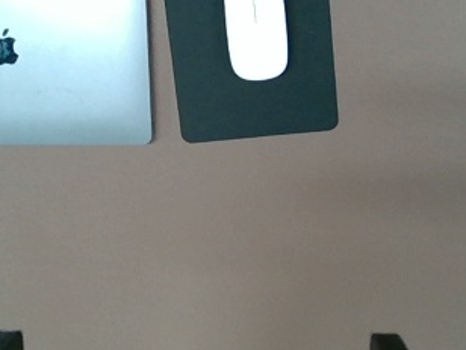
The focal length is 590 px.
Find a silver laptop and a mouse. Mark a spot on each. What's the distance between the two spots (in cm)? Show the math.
Silver laptop: at (2, 40), depth ~ 60.1 cm
Mouse: at (256, 32), depth ~ 57.8 cm
Gap in the image plane ~ 26.0 cm
Depth gap = 60.1 - 57.8 = 2.3 cm
Straight-line distance = sqrt(gap in the image plane**2 + depth gap**2) = sqrt(26.0**2 + 2.3**2) = 26.1 cm
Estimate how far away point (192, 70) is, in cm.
60.5
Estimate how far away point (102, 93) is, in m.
0.606
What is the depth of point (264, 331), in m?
0.661
